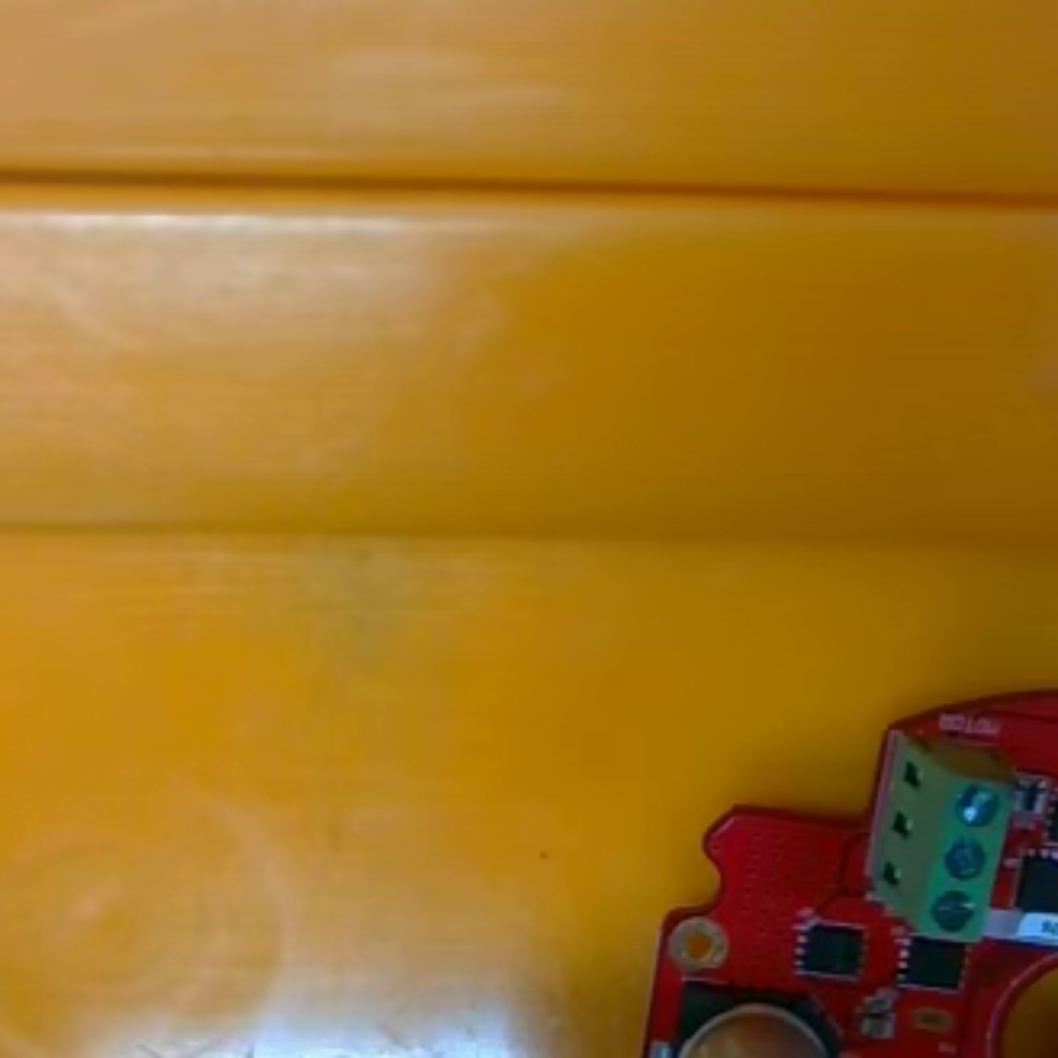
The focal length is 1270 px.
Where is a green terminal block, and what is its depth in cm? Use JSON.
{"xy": [940, 831], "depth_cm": 11.3}
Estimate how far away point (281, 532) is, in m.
0.123
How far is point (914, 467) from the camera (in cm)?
12.0
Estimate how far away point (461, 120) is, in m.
0.096
